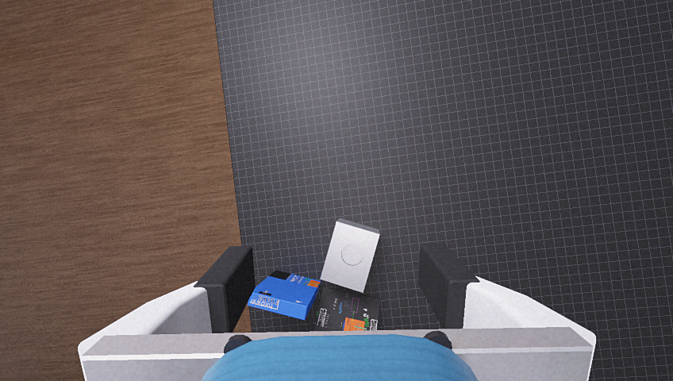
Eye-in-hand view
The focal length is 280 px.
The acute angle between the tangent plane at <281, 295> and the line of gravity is 1 degree.
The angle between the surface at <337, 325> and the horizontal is 34 degrees.
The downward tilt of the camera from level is 84 degrees.
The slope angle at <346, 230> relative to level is 0 degrees.
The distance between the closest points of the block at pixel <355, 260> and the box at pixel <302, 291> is 1.7 cm.
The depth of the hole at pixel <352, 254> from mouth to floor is 0.5 cm.
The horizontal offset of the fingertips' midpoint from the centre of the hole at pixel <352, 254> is 5.2 cm.
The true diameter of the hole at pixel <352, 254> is 2.9 cm.
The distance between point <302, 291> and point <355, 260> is 7.7 cm.
